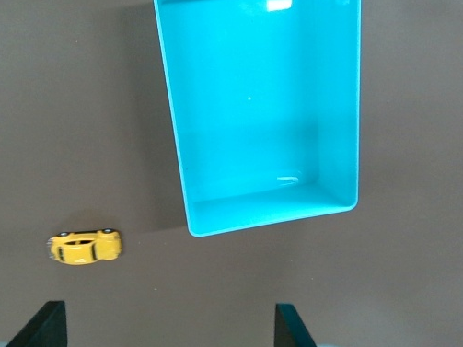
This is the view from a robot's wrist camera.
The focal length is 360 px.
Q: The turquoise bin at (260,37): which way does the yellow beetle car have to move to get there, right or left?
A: right
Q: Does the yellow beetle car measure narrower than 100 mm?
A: yes
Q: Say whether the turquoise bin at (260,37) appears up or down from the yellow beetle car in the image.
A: up
